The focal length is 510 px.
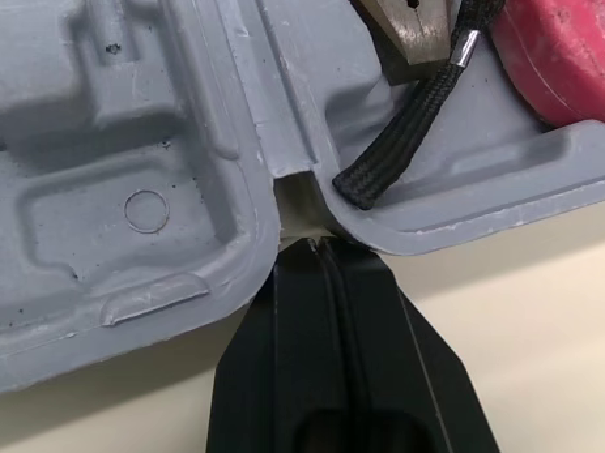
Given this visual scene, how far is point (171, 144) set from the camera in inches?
3.60

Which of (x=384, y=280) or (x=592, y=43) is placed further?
(x=592, y=43)

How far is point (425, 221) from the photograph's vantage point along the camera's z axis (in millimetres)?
90

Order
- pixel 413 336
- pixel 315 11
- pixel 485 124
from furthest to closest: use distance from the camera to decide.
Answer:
1. pixel 485 124
2. pixel 315 11
3. pixel 413 336

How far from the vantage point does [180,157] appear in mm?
91

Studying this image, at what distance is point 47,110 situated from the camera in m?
0.08

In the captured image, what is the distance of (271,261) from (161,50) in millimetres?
42

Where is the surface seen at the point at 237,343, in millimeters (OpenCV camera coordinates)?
(-9, 16, 69)

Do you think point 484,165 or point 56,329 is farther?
point 484,165

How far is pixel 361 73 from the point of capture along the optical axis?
8.9cm

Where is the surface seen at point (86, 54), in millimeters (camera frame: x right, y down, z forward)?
(-36, -28, 81)

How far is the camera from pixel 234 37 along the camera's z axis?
84 millimetres

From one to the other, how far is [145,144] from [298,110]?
1.13 inches

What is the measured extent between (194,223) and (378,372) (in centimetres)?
4.3

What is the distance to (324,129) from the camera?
8.5 centimetres

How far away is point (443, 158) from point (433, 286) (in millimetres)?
27

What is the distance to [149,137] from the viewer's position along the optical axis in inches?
3.53

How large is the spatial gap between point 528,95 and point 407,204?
0.04 m

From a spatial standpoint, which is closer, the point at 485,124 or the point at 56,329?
the point at 56,329

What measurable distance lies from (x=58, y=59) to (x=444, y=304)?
84 mm

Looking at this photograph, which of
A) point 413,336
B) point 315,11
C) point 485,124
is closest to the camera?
point 413,336

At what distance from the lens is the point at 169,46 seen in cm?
8.5

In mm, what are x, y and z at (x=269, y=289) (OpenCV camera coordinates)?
(-5, 10, 78)
